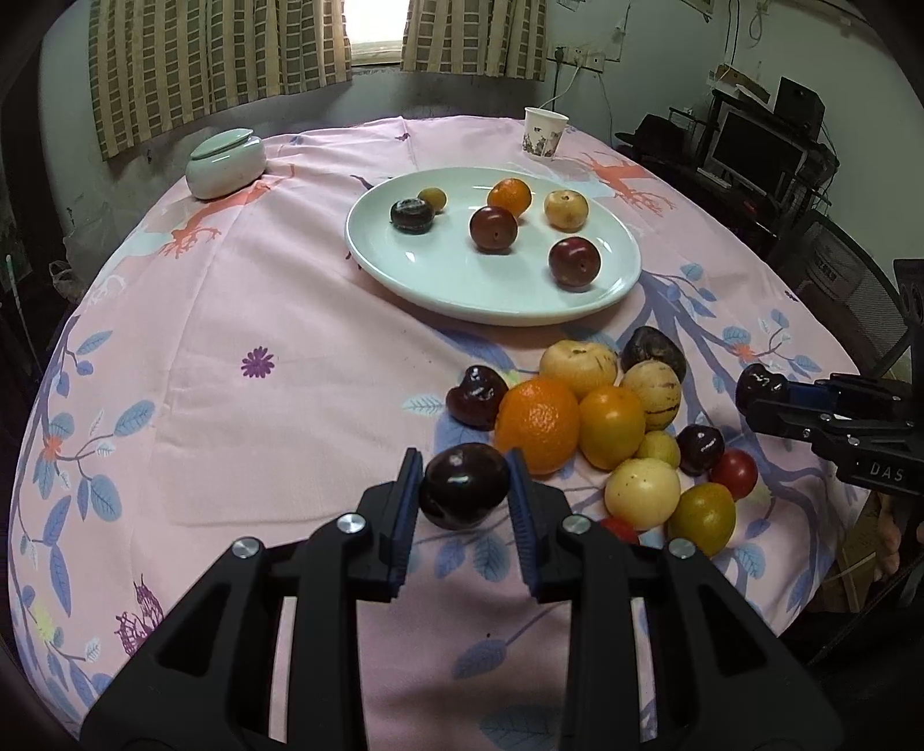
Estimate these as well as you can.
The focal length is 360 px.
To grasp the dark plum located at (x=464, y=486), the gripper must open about 32 millimeters.
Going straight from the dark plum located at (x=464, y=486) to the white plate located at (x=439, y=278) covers 194 millimeters.
